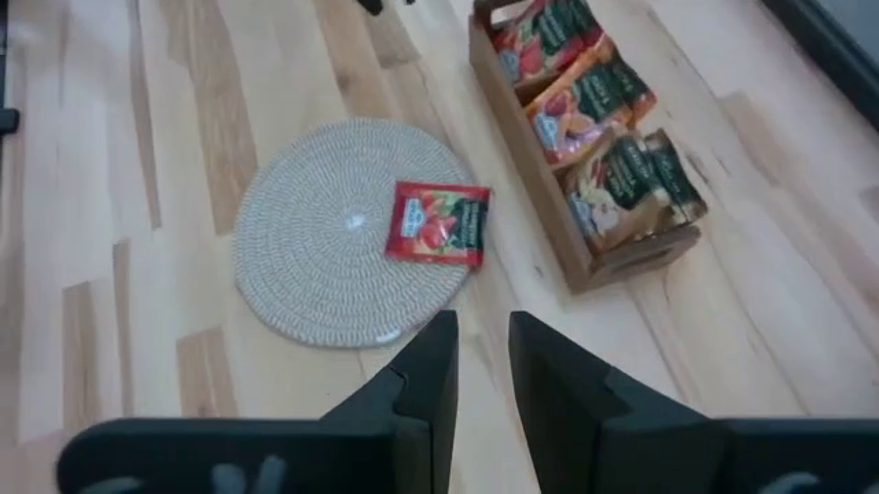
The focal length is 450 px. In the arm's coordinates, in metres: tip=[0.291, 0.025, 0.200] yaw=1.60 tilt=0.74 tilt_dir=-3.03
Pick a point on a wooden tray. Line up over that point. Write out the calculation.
Wooden tray: at (529, 163)
Where the gripper would land: (478, 391)
Gap right in the image ~ 0.043 m
Gap up in the image ~ 0.161 m
Image right, in the arm's axes = (cos(yaw), sin(yaw)) = (cos(1.60), sin(1.60)) = (-0.029, 1.000)
Image up, in the arm's axes = (-sin(yaw), cos(yaw)) = (-1.000, -0.029)
Move = gap right * image right + gap up * image up = 0.043 * (-0.029, 1.000) + 0.161 * (-1.000, -0.029) = (-0.162, 0.038) m
New position = tip + move = (0.291, 0.025) + (-0.162, 0.038) = (0.129, 0.063) m
Length of the move = sqrt((-0.162)**2 + 0.038**2) = 0.166 m
Lined up already (within 0.02 m)? 0.166 >= 0.02, so no
